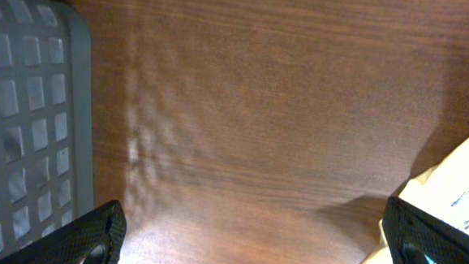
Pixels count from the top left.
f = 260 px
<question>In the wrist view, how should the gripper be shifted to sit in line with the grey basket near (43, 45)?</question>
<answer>left 0.176 m and up 0.032 m</answer>
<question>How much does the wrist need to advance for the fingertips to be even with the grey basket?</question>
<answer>0.150 m</answer>
